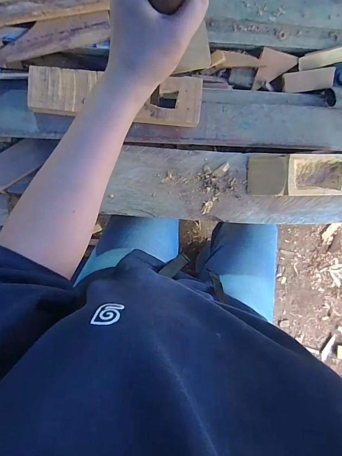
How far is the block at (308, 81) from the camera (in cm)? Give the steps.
Edge pixels: (282, 84), (334, 77)
Physical span ≈ 8.9 cm
Apparent span = sqrt((334 - 282)^2 + (84 - 77)^2) = 52 px
Focal length ≈ 290 px
Distance from the camera = focal length * physical span / apparent span = 290 * 8.9 / 52 = 49.6 cm
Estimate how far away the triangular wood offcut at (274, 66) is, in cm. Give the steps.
Edge pixels: (268, 48), (255, 90)
Physical span ≈ 7.6 cm
Apparent span = sqrt((268 - 255)^2 + (90 - 48)^2) = 44 px
Distance from the camera = focal length * physical span / apparent span = 290 * 7.6 / 44 = 50.1 cm
